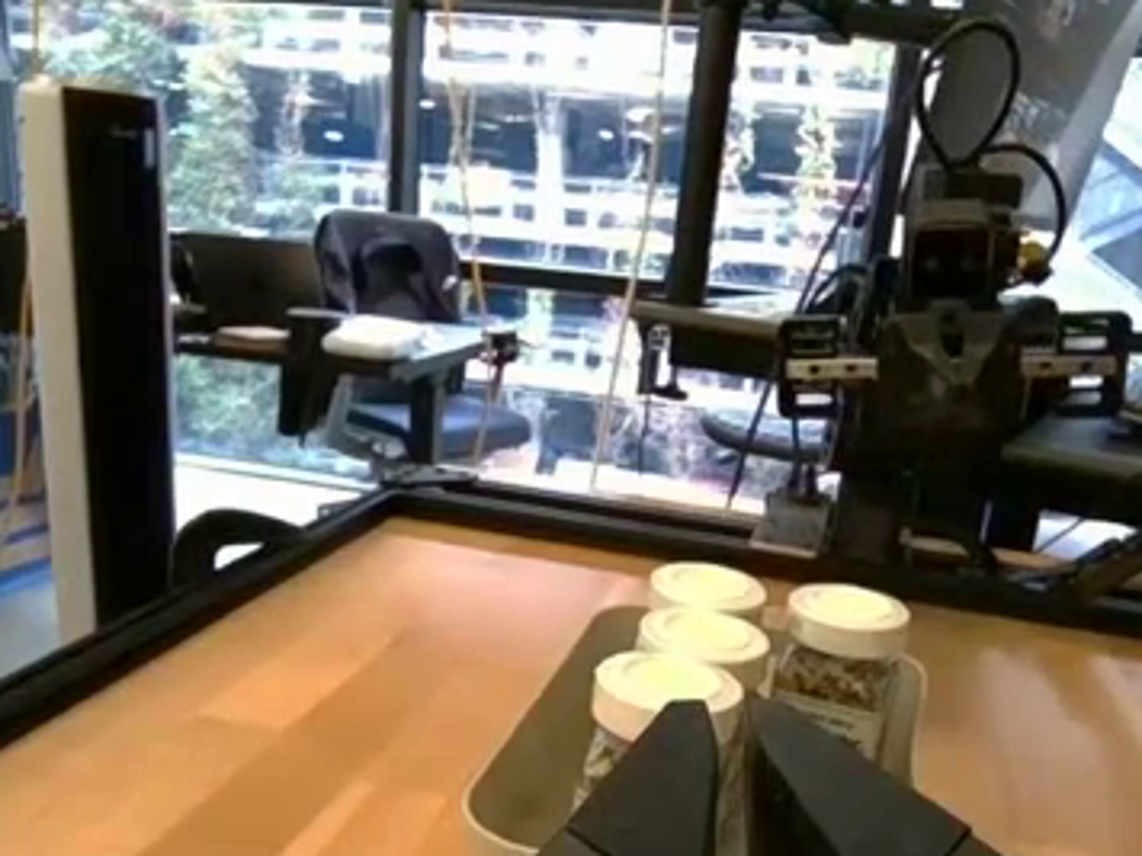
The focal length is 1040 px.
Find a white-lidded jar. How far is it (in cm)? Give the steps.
Pixel: (688, 585)
Edges: (649, 581), (764, 596)
Size in the image = √((764 - 649)² + (596 - 581)²) = 116 px
Physical size ≈ 4.4 cm
Distance from the camera = focal length × physical size / size in the image = 1040 × 4.4 / 116 = 39.4 cm
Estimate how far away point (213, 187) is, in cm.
350.3
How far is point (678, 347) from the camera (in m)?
1.18
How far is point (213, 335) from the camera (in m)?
2.12
